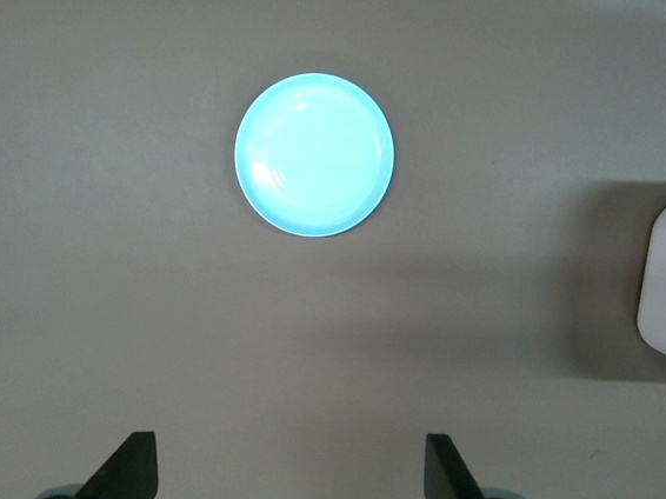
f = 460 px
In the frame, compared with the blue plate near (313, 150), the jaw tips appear lower.
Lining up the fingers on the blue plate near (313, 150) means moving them 3 millimetres right and 191 millimetres up.
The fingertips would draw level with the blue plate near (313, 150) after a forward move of 393 millimetres.
